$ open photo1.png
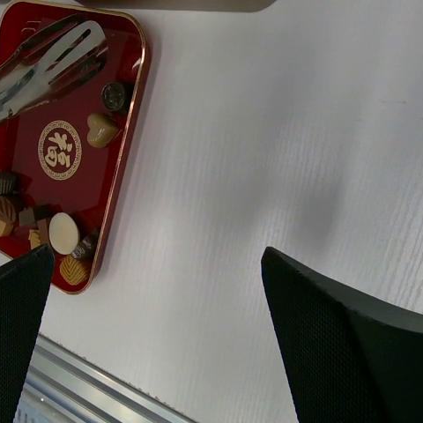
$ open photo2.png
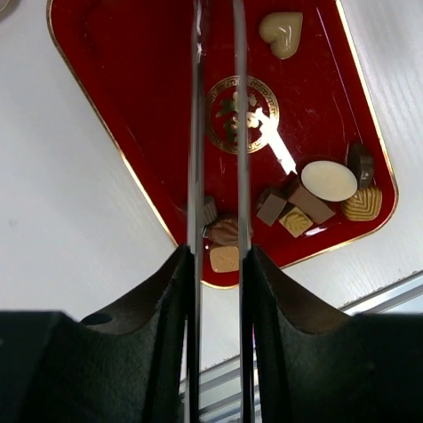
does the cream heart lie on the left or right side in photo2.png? right
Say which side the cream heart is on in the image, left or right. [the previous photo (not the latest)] left
